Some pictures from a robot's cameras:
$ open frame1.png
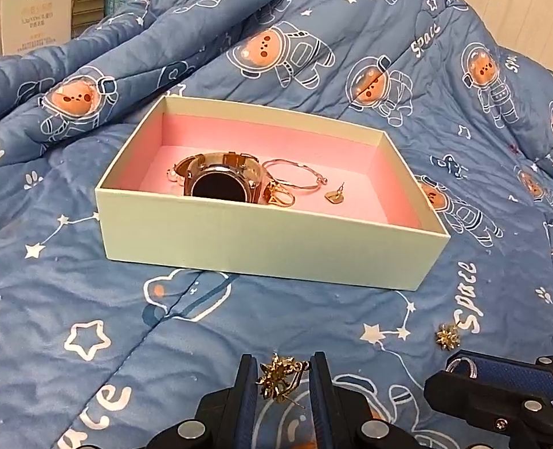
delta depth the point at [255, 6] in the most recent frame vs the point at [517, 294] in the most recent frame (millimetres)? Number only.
125

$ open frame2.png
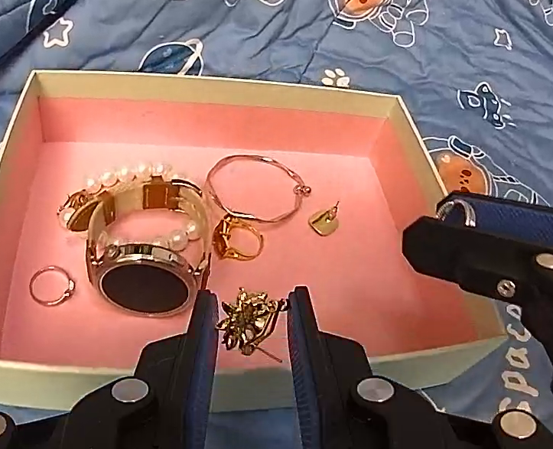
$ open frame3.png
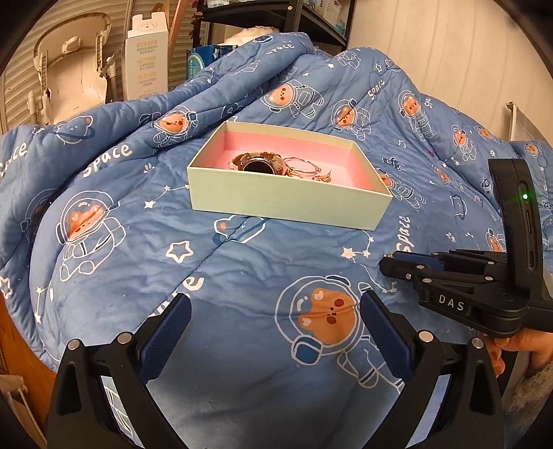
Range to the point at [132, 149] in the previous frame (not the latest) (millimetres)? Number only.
246

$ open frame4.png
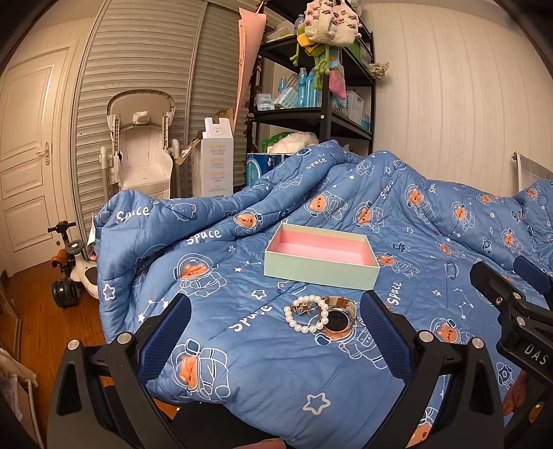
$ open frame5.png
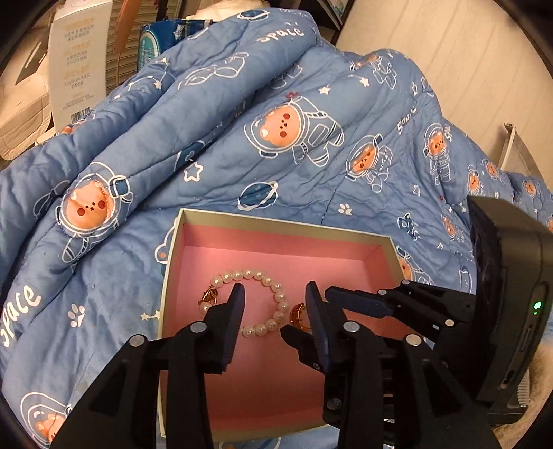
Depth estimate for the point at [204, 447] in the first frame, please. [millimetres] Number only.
69

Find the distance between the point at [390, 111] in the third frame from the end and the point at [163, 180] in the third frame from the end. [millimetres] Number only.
497

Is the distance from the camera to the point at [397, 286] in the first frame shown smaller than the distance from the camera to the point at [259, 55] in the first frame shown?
yes

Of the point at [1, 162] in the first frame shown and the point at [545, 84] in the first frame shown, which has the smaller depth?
point at [1, 162] in the first frame shown

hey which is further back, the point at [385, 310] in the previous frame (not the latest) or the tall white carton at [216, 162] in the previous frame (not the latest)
tall white carton at [216, 162] in the previous frame (not the latest)

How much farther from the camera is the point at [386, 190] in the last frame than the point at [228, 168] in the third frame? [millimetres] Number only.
45

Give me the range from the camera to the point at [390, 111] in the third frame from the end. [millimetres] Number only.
393

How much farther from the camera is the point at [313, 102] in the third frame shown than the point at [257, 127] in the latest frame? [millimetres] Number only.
147

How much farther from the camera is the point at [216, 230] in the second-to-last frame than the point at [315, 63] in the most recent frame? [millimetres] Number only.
207

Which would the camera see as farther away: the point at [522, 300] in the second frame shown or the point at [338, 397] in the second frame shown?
point at [522, 300] in the second frame shown

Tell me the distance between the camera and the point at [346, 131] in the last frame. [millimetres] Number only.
229

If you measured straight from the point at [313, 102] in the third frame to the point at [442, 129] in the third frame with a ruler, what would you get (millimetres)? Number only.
372

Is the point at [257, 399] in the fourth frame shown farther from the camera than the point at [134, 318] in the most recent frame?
yes

